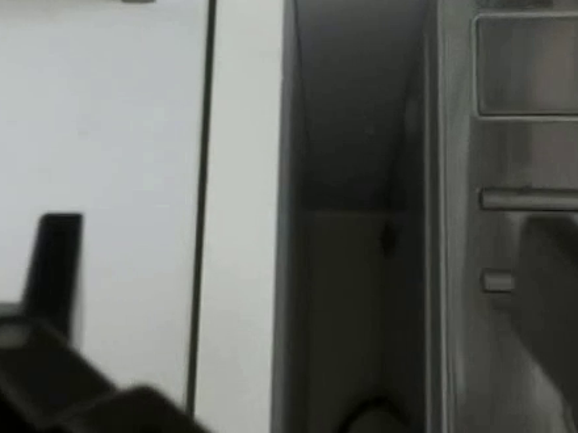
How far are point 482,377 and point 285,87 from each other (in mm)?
95

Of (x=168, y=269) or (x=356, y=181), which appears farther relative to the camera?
(x=356, y=181)

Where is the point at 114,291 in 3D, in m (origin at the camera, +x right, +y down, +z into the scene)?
(-0.046, 0.020, 0.254)

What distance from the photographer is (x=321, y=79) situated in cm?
40.5

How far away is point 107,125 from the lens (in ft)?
0.867

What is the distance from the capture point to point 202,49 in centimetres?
26.9

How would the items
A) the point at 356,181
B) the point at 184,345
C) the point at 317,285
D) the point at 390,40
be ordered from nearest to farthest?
the point at 184,345, the point at 390,40, the point at 356,181, the point at 317,285

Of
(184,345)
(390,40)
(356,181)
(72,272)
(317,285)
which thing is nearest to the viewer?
(72,272)

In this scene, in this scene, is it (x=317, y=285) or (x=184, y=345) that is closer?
(x=184, y=345)

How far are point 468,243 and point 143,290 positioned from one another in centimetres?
8.5

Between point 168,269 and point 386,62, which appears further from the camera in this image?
point 386,62

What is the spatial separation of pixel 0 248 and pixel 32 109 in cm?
4.1

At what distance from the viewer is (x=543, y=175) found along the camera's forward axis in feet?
0.874

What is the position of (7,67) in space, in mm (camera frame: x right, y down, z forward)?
(-81, -43, 269)

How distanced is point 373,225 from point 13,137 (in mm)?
389

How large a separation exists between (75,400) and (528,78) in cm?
20.0

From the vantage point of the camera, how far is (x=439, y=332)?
261mm

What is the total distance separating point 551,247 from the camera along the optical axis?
0.163 metres

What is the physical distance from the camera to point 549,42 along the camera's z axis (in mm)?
274

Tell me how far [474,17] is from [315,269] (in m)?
0.364

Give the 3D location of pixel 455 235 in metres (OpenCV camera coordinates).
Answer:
(0.042, 0.005, 0.264)

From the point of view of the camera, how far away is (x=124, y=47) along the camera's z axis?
0.269m

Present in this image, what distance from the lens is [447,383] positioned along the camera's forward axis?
0.844 ft
